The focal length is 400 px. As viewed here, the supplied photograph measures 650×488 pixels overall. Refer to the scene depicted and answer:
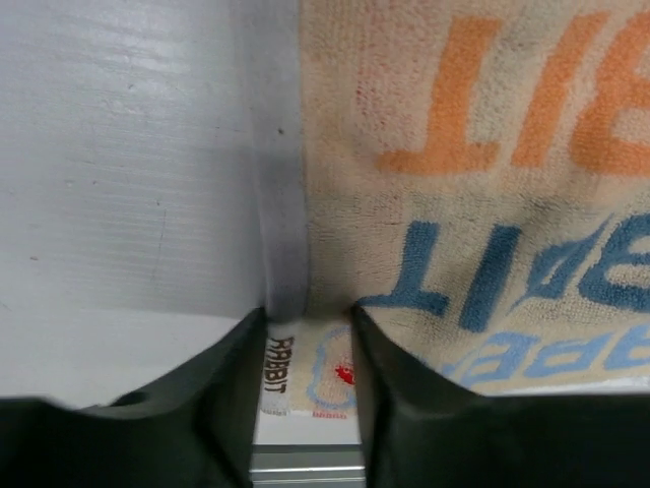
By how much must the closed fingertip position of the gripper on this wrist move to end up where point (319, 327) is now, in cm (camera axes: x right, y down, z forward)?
(0.4, 0.6, 0.3)

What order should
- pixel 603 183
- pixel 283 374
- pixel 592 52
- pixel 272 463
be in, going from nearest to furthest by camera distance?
pixel 592 52
pixel 603 183
pixel 283 374
pixel 272 463

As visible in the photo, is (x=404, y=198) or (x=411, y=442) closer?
(x=411, y=442)

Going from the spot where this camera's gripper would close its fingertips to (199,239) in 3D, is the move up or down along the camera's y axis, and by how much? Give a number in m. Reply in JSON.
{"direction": "up", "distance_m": 0.027}

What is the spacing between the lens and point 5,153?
10.2 centimetres

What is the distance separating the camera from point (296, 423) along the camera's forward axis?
21.0cm

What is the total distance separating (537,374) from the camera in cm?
18.7

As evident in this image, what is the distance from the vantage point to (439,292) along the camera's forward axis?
0.14 metres

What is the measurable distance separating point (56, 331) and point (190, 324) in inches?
1.97

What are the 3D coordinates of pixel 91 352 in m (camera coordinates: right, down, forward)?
(-0.096, 0.042, 0.157)

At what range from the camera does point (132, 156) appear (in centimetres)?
10.5

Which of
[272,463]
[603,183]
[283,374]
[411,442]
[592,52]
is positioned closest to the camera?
[411,442]

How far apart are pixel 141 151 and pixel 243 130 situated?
2.8cm

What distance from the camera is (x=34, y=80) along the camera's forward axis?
0.09 meters

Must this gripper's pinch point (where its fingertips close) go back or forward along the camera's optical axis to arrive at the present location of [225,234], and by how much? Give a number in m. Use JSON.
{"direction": "back", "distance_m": 0.024}

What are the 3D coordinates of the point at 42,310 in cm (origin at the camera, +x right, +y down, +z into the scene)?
(-10.3, 2.3, 14.0)

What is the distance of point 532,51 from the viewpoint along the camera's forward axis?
0.296 feet

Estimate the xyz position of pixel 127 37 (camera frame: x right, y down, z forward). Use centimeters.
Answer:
(-4.5, -4.7, 8.7)

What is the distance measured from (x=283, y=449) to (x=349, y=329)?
12.2 cm

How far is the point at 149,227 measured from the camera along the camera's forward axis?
0.12 m

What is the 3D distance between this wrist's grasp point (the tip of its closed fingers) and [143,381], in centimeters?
8.6

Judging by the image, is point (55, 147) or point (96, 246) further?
point (96, 246)

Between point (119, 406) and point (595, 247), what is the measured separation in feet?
0.48

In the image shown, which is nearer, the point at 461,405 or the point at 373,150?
the point at 461,405

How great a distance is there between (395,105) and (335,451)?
0.21 m

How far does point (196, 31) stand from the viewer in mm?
87

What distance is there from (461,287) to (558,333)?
0.196 feet
